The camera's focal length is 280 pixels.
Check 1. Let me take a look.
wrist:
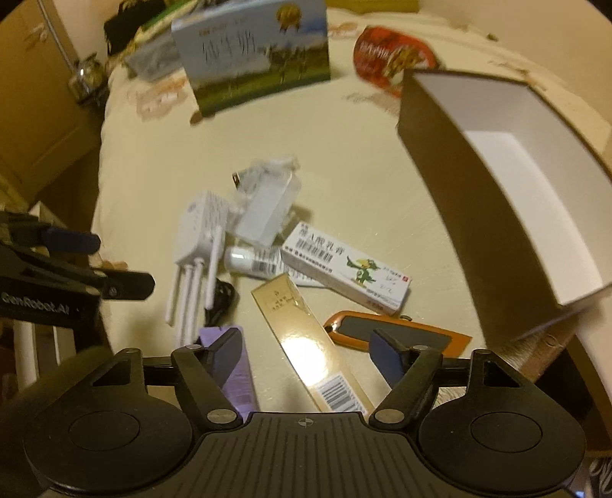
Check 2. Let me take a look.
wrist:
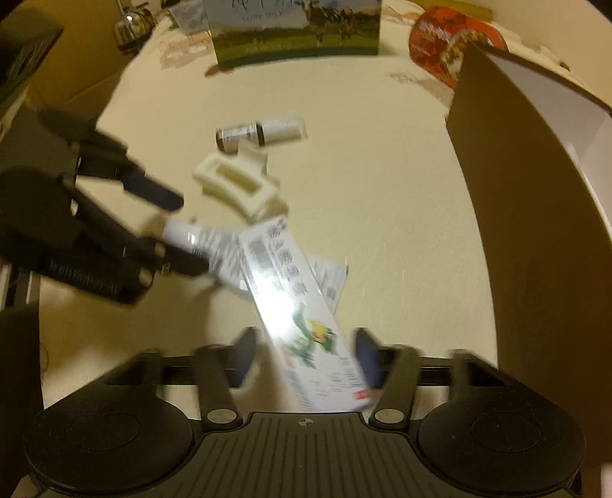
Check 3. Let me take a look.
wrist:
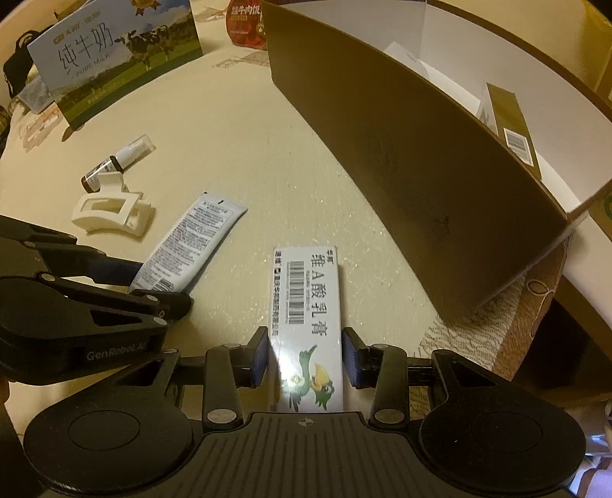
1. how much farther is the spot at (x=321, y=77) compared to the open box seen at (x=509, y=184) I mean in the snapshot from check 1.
0.157 meters
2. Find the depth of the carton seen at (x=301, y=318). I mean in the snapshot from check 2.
0.140 meters
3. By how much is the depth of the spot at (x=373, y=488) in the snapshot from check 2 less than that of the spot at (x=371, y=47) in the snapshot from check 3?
0.076 meters
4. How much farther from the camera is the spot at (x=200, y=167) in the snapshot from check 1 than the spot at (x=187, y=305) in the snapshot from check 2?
0.218 meters
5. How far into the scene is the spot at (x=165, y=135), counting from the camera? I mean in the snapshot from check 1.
0.475 meters
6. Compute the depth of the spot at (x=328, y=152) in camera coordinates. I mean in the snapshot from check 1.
0.389 meters
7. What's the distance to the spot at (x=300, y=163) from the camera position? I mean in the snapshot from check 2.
0.252 meters
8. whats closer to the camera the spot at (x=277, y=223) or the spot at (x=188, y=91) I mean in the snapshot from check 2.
the spot at (x=277, y=223)
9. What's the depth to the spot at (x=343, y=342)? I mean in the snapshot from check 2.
0.130 meters
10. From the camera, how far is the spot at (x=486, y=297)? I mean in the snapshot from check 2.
0.180 meters
